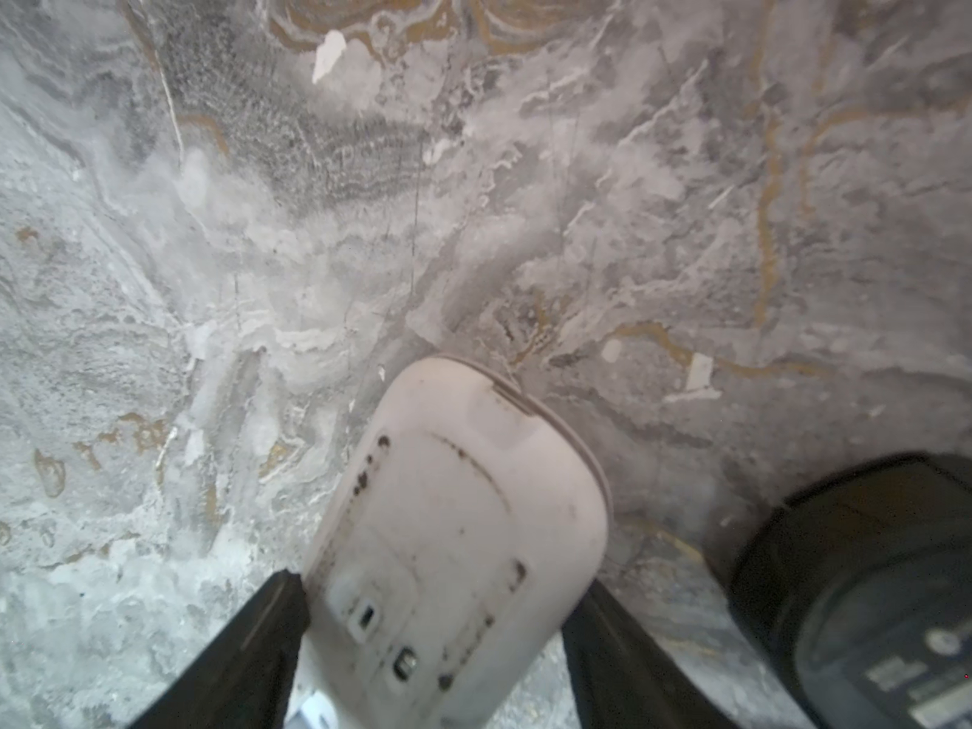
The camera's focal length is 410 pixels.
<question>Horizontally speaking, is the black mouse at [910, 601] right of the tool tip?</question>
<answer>yes</answer>
